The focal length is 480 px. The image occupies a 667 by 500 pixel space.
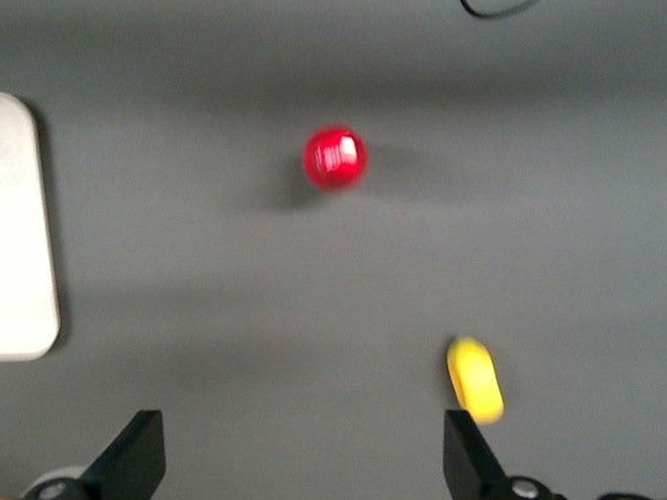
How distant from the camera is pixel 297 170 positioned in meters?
0.473

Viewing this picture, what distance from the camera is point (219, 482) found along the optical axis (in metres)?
0.518

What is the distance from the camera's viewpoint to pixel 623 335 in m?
0.511

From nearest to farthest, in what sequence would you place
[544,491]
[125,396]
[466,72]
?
[544,491]
[466,72]
[125,396]

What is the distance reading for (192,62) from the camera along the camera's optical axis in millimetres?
454

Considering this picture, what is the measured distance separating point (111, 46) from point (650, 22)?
0.520 m

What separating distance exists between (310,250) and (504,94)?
9.66 inches

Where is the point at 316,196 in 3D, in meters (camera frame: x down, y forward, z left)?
(-0.053, 0.477, 0.017)

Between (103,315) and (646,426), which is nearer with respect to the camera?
(103,315)

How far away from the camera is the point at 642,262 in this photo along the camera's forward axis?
500 mm

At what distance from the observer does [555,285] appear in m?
0.500

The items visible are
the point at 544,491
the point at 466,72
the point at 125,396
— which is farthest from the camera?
the point at 125,396

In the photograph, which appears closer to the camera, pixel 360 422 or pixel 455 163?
pixel 455 163

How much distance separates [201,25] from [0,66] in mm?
196

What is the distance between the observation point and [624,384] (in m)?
0.519

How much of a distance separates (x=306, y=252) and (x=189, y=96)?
7.46 inches

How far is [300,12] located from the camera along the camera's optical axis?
451 millimetres

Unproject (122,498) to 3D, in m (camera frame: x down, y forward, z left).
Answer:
(0.059, 0.111, 0.050)

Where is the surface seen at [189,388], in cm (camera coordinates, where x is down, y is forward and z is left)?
(14.7, 50.1, 15.3)

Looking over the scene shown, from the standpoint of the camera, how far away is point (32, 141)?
45.7 cm

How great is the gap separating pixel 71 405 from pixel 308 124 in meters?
0.387

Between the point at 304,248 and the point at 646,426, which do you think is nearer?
the point at 304,248

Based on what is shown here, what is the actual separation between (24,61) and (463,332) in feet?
1.678
